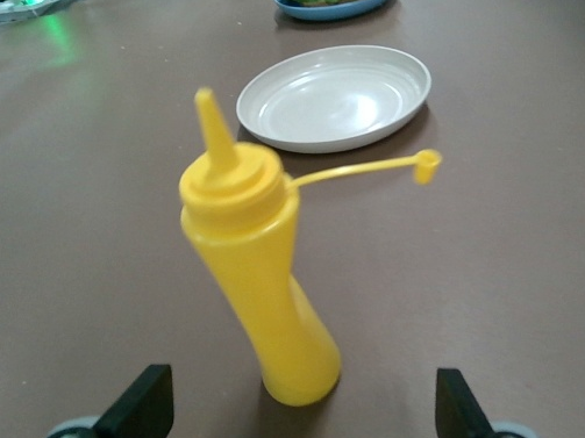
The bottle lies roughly 6.9 centimeters from the fingertips.
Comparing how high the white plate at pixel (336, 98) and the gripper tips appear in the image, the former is higher.
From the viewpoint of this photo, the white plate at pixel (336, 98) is 48.5 centimeters away.
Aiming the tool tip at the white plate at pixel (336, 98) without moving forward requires 1.3 centimeters to the right and 14.6 centimeters up.
